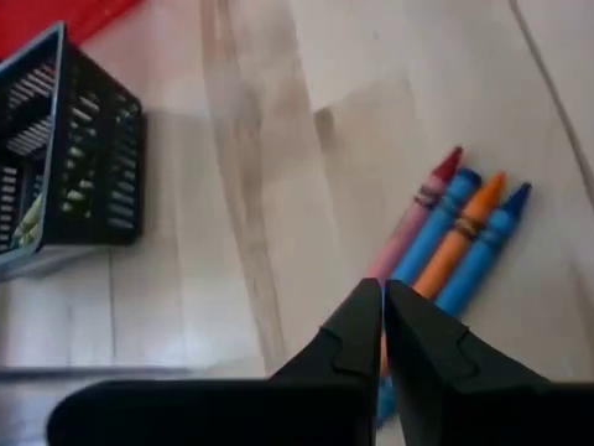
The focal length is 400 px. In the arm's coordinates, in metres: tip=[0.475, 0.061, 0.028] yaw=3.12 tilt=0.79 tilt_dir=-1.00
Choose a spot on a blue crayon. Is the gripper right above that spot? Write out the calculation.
Blue crayon: pixel (464, 183)
Spot straight below the gripper: (422, 305)
Offset right in the picture ~ 0.019 m
Offset up in the picture ~ 0.037 m
Picture right, in the arm's axes = (cos(yaw), sin(yaw)) = (cos(3.12), sin(3.12)) = (-1.000, 0.022)
Picture up, in the arm's axes = (-sin(yaw), cos(yaw)) = (-0.022, -1.000)
Move = offset right * picture right + offset up * picture up = 0.019 * (-1.000, 0.022) + 0.037 * (-0.022, -1.000) = (-0.020, -0.037) m
Target = tip + move = (0.475, 0.061) + (-0.020, -0.037) = (0.455, 0.024) m
Distance to move = sqrt((-0.020)**2 + (-0.037)**2) = 0.042 m
Lined up (within 0.02 m)? 0.042 >= 0.02, so no
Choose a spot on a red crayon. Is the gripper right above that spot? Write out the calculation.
Red crayon: pixel (430, 193)
Spot straight below the gripper: (422, 305)
Offset right in the picture ~ 0.008 m
Offset up in the picture ~ 0.036 m
Picture right, in the arm's axes = (cos(yaw), sin(yaw)) = (cos(3.12), sin(3.12)) = (-1.000, 0.022)
Picture up, in the arm's axes = (-sin(yaw), cos(yaw)) = (-0.022, -1.000)
Move = offset right * picture right + offset up * picture up = 0.008 * (-1.000, 0.022) + 0.036 * (-0.022, -1.000) = (-0.009, -0.036) m
Target = tip + move = (0.475, 0.061) + (-0.009, -0.036) = (0.466, 0.025) m
Distance to move = sqrt((-0.009)**2 + (-0.036)**2) = 0.037 m
Lined up (within 0.02 m)? 0.037 >= 0.02, so no
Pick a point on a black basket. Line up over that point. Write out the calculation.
Black basket: pixel (58, 123)
Spot straight below the gripper: (422, 305)
Offset right in the picture ~ -0.142 m
Offset up in the picture ~ 0.081 m
Picture right, in the arm's axes = (cos(yaw), sin(yaw)) = (cos(3.12), sin(3.12)) = (-1.000, 0.022)
Picture up, in the arm's axes = (-sin(yaw), cos(yaw)) = (-0.022, -1.000)
Move = offset right * picture right + offset up * picture up = -0.142 * (-1.000, 0.022) + 0.081 * (-0.022, -1.000) = (0.140, -0.084) m
Target = tip + move = (0.475, 0.061) + (0.140, -0.084) = (0.615, -0.023) m
Distance to move = sqrt(0.140**2 + (-0.084)**2) = 0.163 m
Lined up already (within 0.02 m)? 0.163 >= 0.02, so no
